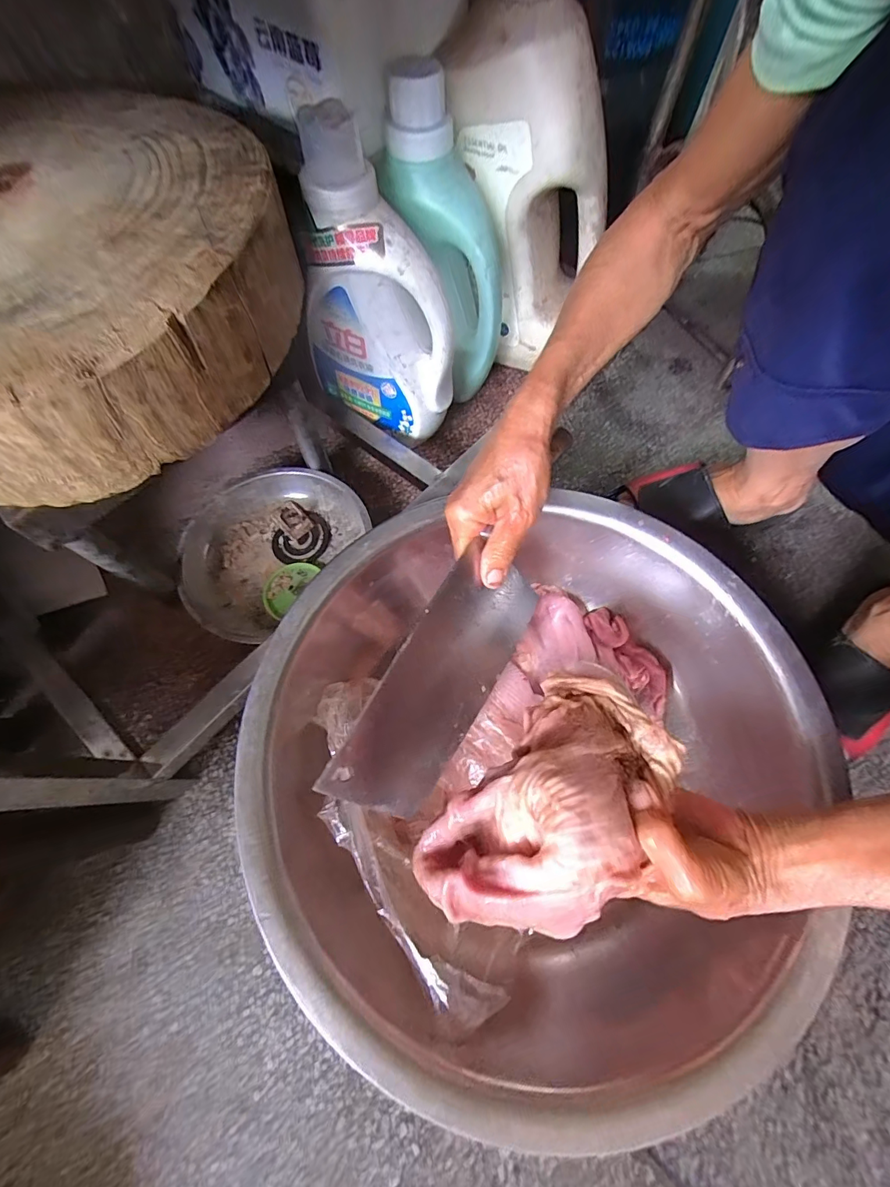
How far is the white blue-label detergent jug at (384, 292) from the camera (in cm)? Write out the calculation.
Endpoints: (342, 102), (362, 416)
Physical size ≈ 31.1 cm
Apparent size = √((362 − 342)² + (416 − 102)²) = 315 px
Focal length ≈ 440 px
Distance = focal length × physical size / apparent size = 440 × 31.1 / 315 = 43.4 cm
